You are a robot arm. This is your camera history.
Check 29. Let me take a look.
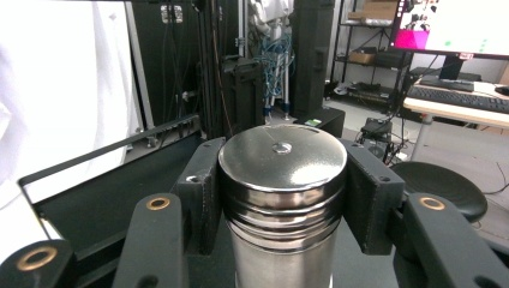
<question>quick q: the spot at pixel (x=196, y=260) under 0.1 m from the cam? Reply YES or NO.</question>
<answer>NO</answer>
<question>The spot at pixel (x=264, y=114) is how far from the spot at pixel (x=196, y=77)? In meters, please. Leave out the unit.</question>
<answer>0.68</answer>
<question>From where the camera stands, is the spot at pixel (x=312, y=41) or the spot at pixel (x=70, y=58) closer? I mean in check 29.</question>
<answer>spot at pixel (x=70, y=58)</answer>
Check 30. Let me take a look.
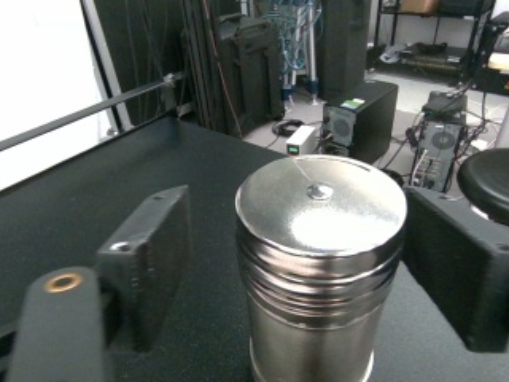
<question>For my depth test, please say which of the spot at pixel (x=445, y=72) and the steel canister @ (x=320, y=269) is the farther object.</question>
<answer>spot at pixel (x=445, y=72)</answer>
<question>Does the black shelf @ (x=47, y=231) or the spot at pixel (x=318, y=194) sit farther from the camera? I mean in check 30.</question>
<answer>black shelf @ (x=47, y=231)</answer>
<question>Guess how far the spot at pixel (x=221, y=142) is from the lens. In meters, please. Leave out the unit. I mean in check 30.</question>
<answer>0.28</answer>
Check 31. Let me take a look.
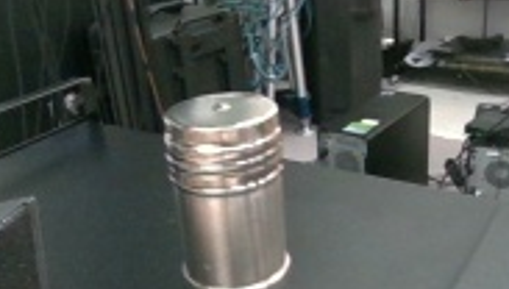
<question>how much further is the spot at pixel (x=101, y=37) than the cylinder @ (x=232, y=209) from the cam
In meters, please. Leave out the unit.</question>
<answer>1.23</answer>
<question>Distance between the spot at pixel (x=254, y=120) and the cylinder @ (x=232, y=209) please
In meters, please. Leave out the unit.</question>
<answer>0.03</answer>
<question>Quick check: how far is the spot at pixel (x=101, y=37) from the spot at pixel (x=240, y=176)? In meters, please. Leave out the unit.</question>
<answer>1.30</answer>
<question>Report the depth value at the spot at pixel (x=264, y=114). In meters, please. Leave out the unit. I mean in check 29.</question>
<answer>2.37</answer>
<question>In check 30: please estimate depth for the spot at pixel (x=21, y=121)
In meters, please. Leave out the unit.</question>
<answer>1.48</answer>
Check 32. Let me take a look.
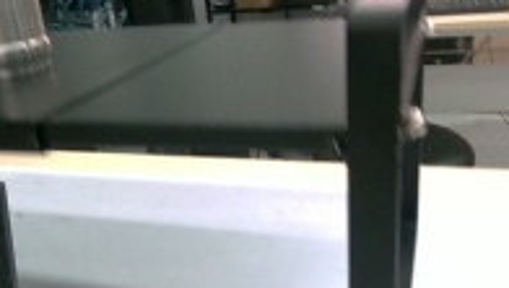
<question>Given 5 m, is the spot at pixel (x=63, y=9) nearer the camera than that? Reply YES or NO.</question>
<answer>YES</answer>
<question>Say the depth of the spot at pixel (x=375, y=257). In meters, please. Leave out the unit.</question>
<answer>0.17</answer>
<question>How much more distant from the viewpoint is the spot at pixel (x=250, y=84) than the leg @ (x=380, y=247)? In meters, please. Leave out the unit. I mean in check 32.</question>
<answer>0.06</answer>
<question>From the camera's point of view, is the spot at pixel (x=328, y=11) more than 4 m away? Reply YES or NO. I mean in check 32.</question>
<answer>NO</answer>
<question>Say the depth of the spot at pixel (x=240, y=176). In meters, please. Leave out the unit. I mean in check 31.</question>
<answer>0.20</answer>
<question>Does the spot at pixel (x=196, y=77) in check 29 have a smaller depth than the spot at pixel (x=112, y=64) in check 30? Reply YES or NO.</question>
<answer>NO</answer>
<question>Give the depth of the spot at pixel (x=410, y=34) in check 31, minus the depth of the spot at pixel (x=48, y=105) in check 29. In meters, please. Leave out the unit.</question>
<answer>1.95</answer>
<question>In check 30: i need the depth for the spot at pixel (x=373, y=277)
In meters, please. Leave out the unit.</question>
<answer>0.07</answer>
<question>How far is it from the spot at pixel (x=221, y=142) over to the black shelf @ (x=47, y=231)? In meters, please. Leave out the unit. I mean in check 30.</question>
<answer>0.14</answer>
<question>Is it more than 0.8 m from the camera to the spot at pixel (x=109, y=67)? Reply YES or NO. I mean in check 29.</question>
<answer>YES</answer>
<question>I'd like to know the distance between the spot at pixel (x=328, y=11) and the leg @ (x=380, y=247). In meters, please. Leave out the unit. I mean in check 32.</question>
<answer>2.90</answer>
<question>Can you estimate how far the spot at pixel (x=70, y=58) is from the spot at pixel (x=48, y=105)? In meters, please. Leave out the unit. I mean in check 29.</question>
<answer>0.28</answer>
